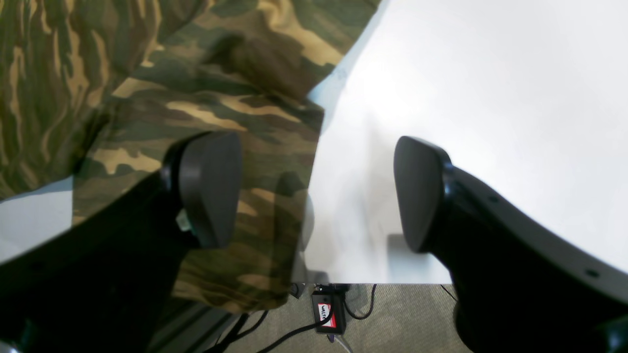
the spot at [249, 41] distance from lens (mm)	162
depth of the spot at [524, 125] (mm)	139
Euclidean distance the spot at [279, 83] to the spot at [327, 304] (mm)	806
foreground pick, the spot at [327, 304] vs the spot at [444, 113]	spot at [444, 113]
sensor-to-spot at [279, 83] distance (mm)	163
